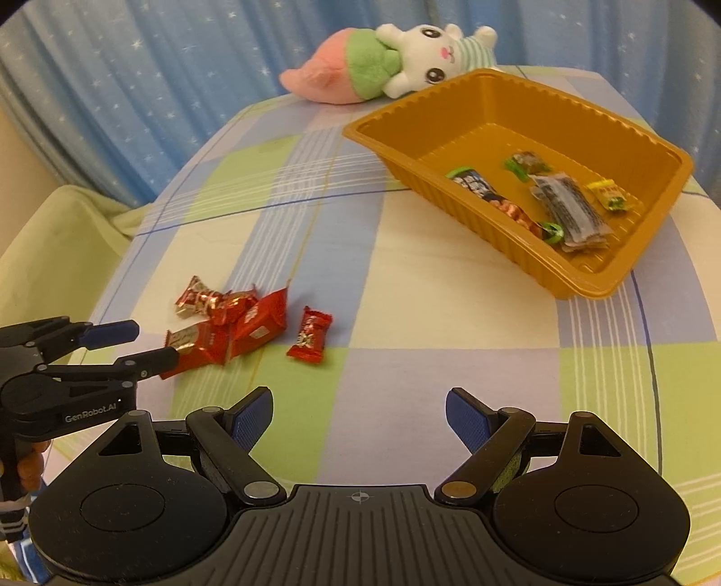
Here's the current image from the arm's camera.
Of the surface at (317,461) and the surface at (249,63), the one farther from the camera is the surface at (249,63).
Between the surface at (319,123) and the surface at (487,130), the one closer to the camera is the surface at (487,130).
The 3D distance between the surface at (317,461) and the surface at (239,324) comes to 0.122 meters.
The range from the camera to the surface at (239,324) is 0.254 meters.
Seen from the camera, the surface at (221,56) lies at a depth of 0.595 meters.
The camera is separated from the surface at (384,415) by 0.205 meters.
The segment joining the surface at (221,56) and the surface at (319,123) has a length of 0.444 meters.
